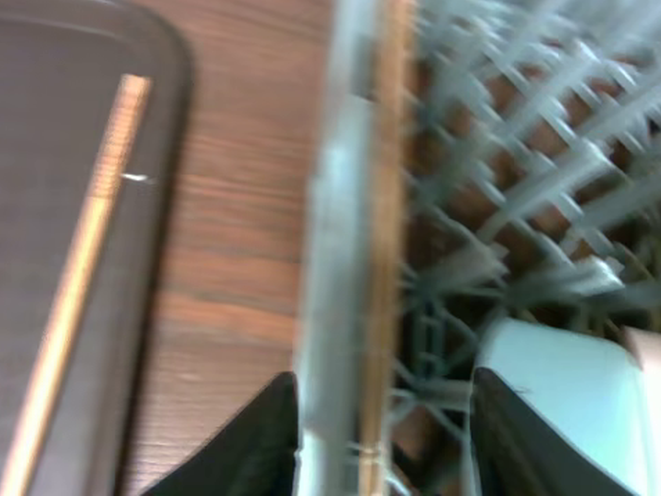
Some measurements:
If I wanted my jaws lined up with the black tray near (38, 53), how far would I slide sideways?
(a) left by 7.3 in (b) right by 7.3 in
a

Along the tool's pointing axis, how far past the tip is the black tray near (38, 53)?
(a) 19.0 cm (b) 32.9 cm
a

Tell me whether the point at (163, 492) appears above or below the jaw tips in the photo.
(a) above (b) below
b

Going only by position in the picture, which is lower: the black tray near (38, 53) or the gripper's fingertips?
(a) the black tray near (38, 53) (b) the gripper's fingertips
b

